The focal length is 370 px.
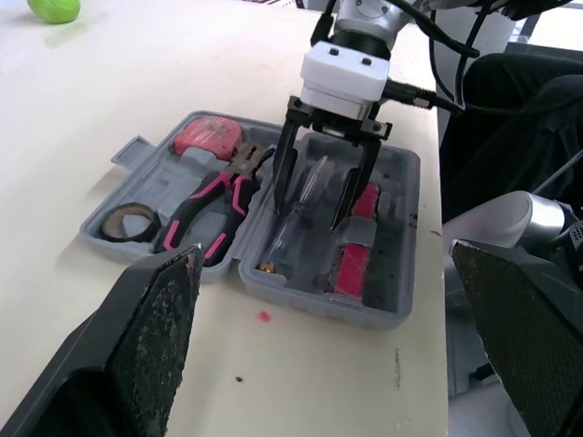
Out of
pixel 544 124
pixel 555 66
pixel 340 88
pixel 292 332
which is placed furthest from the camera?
pixel 555 66

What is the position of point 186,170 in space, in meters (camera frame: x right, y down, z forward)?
(-0.094, -0.043, 0.332)

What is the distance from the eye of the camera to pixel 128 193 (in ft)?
1.000

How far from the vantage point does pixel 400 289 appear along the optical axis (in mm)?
237

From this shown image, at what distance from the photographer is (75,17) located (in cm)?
62.1

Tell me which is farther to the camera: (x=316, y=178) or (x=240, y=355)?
(x=316, y=178)

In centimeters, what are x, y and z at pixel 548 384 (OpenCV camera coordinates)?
(4.6, 3.0, 6.5)

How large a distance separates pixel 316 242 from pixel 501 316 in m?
0.198

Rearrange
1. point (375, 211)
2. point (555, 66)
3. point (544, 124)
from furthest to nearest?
1. point (555, 66)
2. point (544, 124)
3. point (375, 211)

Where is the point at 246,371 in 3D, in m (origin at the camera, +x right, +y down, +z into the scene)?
(-0.026, 0.089, 0.214)

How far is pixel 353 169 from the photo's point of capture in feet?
0.883

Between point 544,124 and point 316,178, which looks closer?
point 316,178

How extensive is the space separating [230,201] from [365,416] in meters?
0.182

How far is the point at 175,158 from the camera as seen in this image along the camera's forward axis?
343mm

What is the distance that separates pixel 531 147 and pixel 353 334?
1.901ft

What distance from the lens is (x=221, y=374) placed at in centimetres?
21.3

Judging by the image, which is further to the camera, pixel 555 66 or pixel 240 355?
pixel 555 66

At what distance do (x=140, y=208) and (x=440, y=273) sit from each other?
231 millimetres

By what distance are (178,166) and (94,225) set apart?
9.3cm

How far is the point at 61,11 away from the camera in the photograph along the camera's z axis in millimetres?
597

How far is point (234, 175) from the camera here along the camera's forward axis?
0.311 m

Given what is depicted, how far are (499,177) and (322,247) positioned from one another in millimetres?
563

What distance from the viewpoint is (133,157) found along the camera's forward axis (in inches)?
12.72
